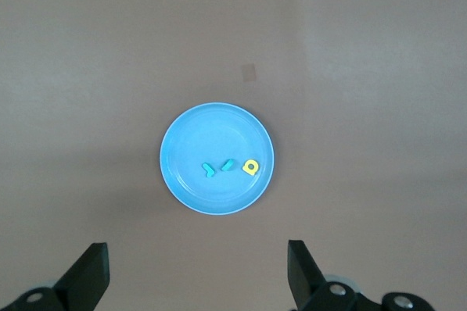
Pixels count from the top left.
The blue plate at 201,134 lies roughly 383 mm from the fingertips.
